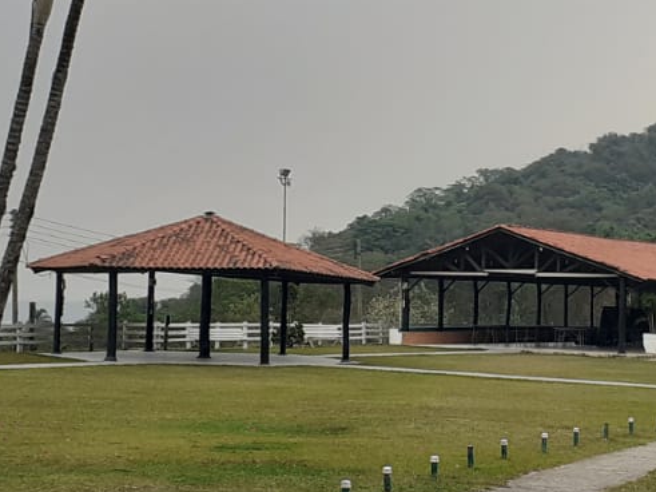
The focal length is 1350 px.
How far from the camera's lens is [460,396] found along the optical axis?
72.8ft

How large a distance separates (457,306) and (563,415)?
145 ft

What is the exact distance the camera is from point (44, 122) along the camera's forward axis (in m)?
7.56

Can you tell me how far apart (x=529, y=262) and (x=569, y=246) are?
1.63m

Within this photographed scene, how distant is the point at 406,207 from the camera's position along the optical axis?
7586 centimetres

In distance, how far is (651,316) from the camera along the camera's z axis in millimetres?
41609

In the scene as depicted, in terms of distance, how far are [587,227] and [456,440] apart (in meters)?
57.3

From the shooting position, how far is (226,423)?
17.1 meters

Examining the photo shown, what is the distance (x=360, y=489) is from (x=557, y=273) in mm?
29958

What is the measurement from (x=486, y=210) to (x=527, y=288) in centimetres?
1324

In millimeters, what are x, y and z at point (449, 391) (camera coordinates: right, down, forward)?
(2141, 2534, 23412)

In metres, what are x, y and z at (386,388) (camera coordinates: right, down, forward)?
(1.06, 2.50, 23.69)

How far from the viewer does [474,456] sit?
533 inches

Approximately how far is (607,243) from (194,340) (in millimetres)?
13417

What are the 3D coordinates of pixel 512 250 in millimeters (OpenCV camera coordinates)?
(5709, 152, 41182)

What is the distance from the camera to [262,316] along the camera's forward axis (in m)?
30.9

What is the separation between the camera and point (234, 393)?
22.2m

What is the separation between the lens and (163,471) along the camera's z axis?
39.8 feet
